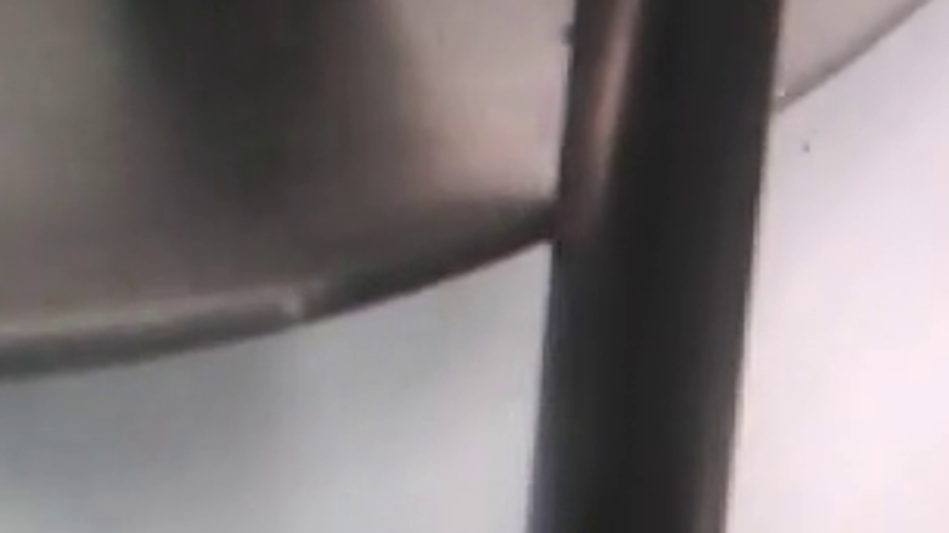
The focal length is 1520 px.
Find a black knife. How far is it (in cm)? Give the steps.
Location: (643, 370)
Endpoints: (543, 374), (735, 395)
Apparent span = √((735 − 543)² + (395 − 374)²) = 193 px
Physical span ≈ 1.4 cm
Distance from the camera = focal length × physical span / apparent span = 1520 × 1.4 / 193 = 11.0 cm
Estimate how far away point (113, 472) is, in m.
0.12
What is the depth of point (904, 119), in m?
0.20
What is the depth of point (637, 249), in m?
0.10
